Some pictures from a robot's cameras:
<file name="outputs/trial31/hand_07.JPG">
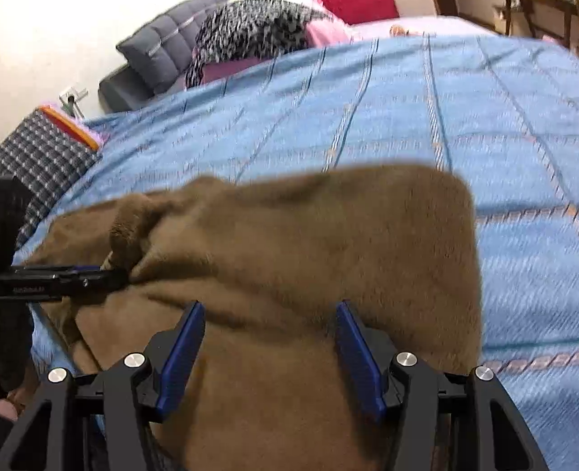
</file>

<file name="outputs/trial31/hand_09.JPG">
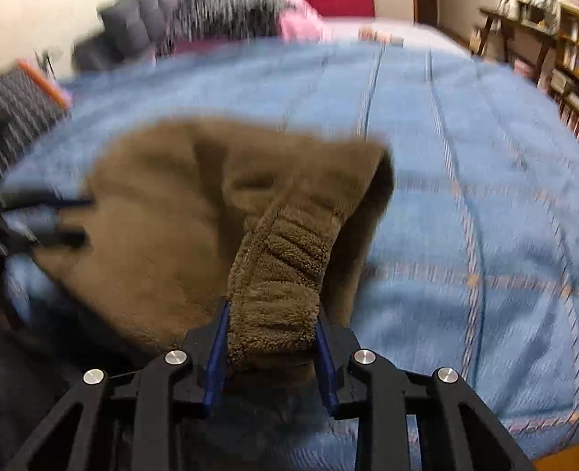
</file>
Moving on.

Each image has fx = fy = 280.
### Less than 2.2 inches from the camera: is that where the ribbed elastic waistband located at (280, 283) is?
no

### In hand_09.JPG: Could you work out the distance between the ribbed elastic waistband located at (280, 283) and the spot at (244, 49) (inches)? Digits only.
31.7

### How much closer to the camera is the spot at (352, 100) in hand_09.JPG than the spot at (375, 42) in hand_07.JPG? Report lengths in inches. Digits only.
3.1

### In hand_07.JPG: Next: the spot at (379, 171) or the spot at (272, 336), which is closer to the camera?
spot at (272, 336)

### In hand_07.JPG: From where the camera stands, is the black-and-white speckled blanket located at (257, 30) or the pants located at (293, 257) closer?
pants

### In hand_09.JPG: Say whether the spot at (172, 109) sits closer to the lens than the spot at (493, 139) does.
no

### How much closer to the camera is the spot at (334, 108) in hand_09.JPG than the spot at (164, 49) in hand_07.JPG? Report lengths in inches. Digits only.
32.2

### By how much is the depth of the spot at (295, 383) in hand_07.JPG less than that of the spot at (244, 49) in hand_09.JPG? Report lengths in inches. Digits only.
22.2

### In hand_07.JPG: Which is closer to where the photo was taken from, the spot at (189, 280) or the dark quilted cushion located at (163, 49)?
spot at (189, 280)

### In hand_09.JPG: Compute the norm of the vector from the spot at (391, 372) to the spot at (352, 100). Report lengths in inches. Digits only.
19.4

